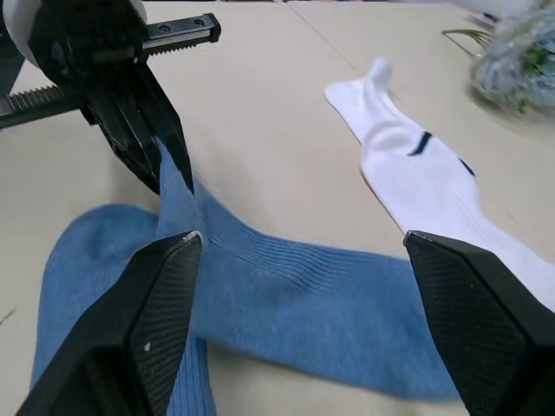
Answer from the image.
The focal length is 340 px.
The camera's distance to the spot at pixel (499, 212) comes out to 26.5 centimetres.
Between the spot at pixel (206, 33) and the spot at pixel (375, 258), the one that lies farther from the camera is the spot at pixel (375, 258).
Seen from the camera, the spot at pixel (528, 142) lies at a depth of 34.8 centimetres.
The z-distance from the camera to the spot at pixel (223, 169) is 27.2 centimetres.
